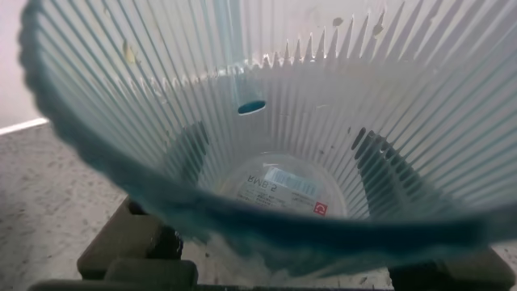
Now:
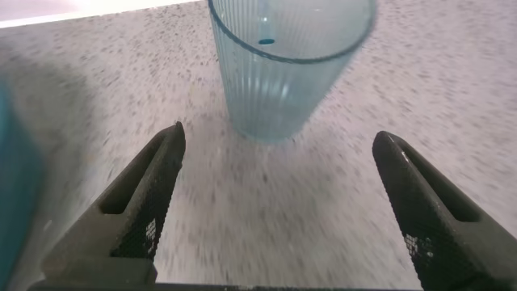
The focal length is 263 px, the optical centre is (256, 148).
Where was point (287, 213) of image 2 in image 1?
out of view
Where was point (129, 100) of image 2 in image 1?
[82, 227]
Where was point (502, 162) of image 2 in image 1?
out of view
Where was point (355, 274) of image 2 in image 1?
out of view
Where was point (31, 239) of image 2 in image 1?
out of view
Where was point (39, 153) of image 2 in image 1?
out of view
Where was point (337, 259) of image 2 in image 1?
out of view
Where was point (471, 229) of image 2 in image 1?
on the gripper
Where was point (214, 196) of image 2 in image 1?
out of view
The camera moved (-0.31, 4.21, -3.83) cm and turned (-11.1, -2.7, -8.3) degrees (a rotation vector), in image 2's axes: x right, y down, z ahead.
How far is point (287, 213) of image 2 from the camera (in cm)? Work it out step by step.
Same point in image 1: out of view, so can't triangulate
Depth ≈ 19.6 cm
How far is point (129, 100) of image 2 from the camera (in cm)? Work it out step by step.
Same point in image 1: (82, 227)
Lens distortion: small
Without the rotation = (82, 227) rotated by (11.1, 2.7, 8.3) degrees = (99, 149)
Parallax in y = 149 − 100 = 49 px
Pixels from centre = 149 − 148 = 1 px
Depth = (focal length × move down − pixels from centre × move ahead) / parallax = (263 × 4.21 − 1 × (-3.83)) / 49 = (1107.23 − (-3.83)) / 49 = 1111.06 / 49 = 22.7 cm
